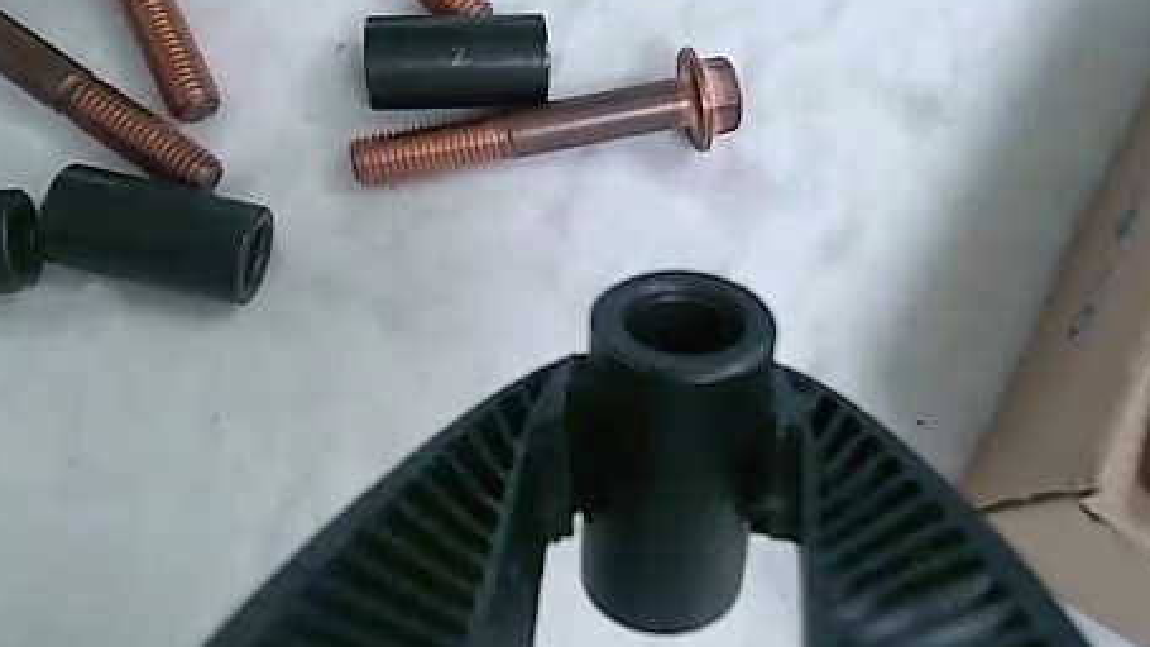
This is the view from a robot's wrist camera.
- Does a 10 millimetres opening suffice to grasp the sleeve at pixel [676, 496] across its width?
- no
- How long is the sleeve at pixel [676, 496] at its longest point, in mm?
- 42 millimetres
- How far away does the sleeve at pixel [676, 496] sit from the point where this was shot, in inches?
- 4.7 inches
